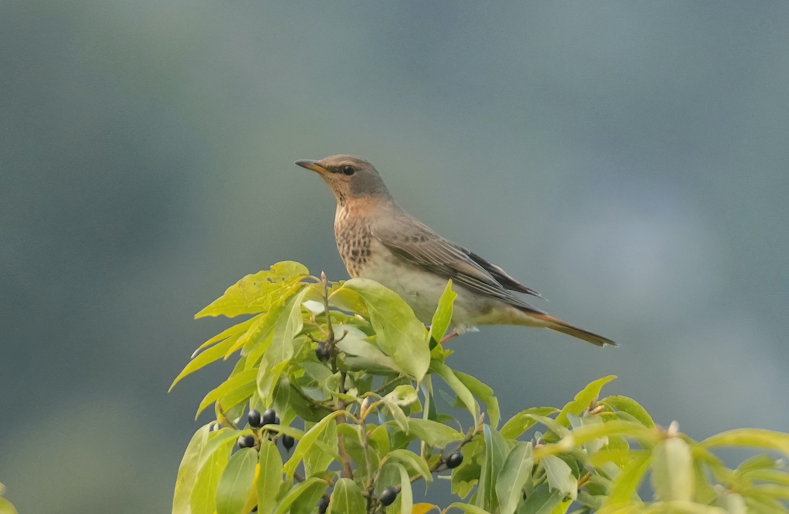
1. What length does the bird have (centimeters)?
23.0 centimeters
2. Quick one: depth of the bird (centimeters)?
85.8 centimeters
